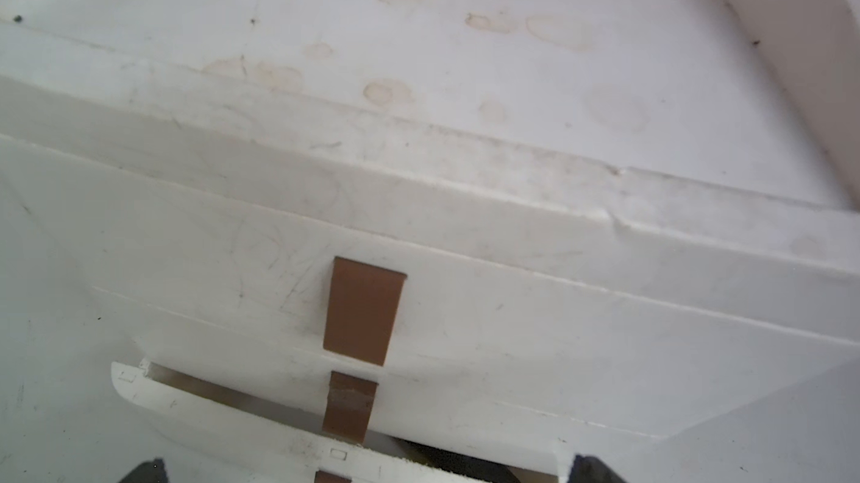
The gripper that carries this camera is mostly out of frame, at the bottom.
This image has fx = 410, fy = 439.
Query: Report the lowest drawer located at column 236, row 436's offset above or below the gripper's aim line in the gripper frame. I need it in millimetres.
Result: Move the gripper 92 mm down.
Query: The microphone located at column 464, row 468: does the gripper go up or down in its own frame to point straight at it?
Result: Shift down.
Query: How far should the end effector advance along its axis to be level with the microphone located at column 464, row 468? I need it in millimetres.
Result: 83 mm.
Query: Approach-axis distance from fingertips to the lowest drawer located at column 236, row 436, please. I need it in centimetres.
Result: That'd be 8.8 cm.
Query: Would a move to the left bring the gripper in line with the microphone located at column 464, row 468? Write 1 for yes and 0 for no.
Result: 0
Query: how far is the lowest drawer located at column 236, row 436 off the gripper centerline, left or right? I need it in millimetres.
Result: Maybe 71 mm to the left.
